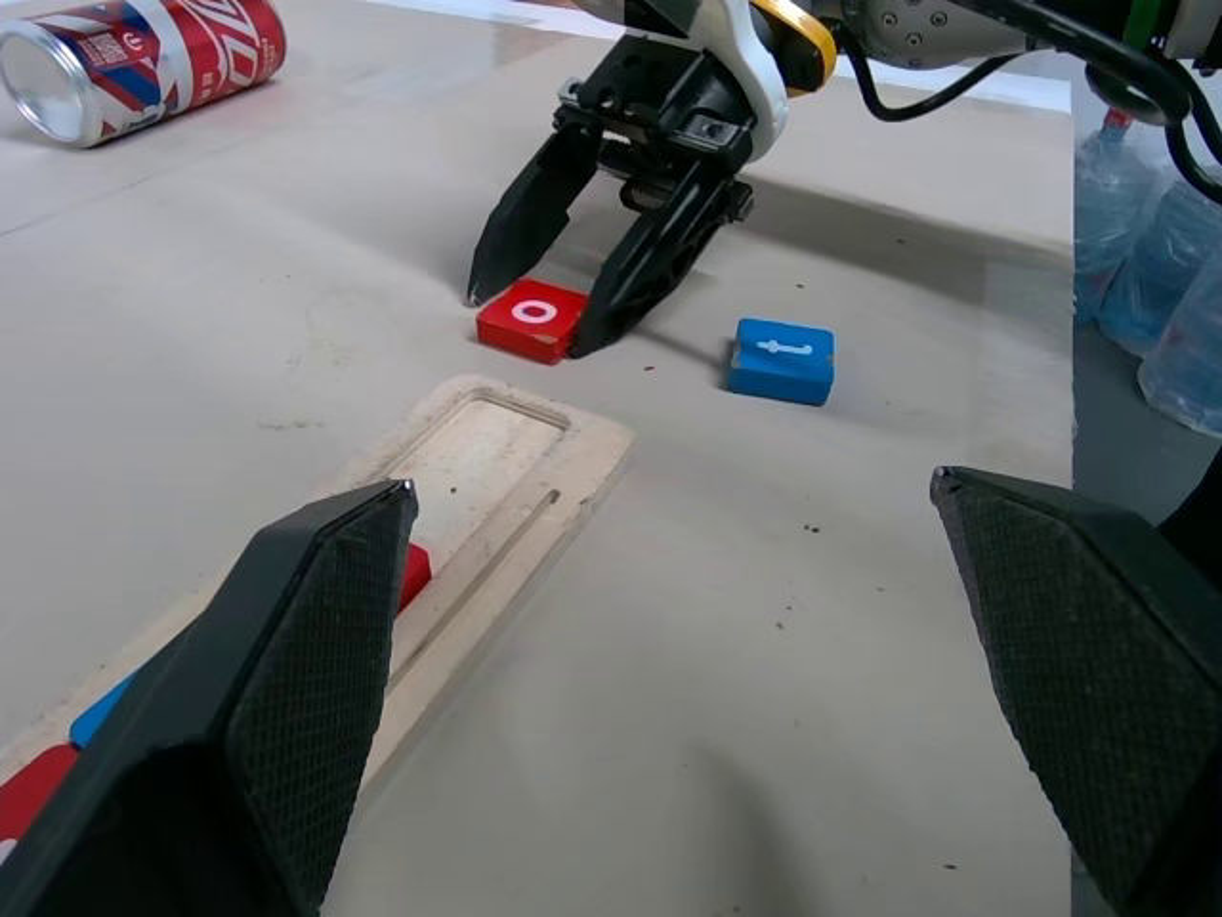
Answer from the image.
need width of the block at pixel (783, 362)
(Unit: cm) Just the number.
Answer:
3.1
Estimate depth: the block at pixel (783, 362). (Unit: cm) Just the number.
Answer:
23.0
